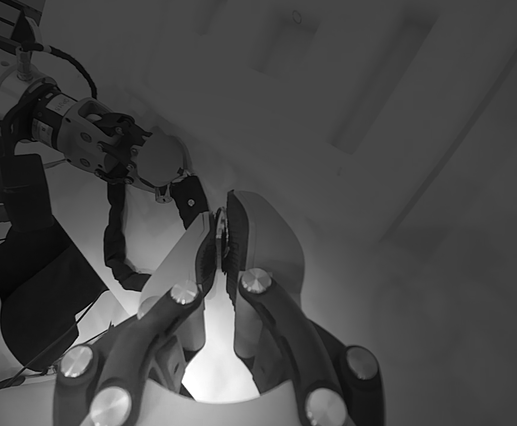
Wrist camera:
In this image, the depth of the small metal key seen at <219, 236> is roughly 11.7 centimetres.
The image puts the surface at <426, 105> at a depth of 18.0 centimetres.
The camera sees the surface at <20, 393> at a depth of 35.5 centimetres.
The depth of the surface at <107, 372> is 5.9 centimetres.
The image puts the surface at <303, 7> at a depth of 21.9 centimetres.
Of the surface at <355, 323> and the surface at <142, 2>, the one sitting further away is the surface at <142, 2>.
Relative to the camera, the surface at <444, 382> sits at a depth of 21.1 centimetres.
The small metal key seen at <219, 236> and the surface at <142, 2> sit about 38.7 centimetres from each other.
